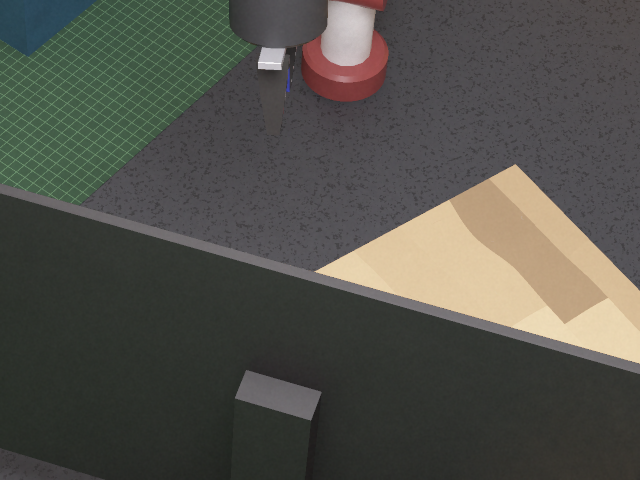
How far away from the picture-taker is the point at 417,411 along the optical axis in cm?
139.0

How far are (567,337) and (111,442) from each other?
0.46 m

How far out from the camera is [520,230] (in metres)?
1.86

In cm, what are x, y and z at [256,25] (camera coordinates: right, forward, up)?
(-4.6, 147.4, 15.6)

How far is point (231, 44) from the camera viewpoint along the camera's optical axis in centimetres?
311.6

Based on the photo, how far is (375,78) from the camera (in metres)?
1.94

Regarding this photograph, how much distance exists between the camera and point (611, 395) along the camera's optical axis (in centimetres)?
131.0

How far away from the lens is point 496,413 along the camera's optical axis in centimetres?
136.4

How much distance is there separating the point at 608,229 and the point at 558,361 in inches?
23.27

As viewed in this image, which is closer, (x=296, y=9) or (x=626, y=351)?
(x=296, y=9)

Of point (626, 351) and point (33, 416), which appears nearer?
point (33, 416)

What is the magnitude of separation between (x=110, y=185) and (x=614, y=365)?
70.8 centimetres

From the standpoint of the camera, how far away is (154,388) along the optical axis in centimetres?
146.8

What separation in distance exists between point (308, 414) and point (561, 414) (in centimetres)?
17.5

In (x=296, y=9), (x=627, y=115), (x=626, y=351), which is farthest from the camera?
(x=627, y=115)

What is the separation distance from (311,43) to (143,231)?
0.65 metres

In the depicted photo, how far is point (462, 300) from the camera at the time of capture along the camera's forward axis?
1.81 metres

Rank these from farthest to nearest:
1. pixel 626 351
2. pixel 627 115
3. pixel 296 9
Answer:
pixel 627 115 → pixel 626 351 → pixel 296 9

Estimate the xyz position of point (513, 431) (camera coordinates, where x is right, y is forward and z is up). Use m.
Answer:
(0.131, 1.374, -0.129)

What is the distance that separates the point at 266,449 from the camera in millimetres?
1434

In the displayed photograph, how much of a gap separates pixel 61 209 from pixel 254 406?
0.19 m

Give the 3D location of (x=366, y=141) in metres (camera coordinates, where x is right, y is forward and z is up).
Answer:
(0.044, 1.922, 0.093)

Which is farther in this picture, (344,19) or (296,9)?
(344,19)
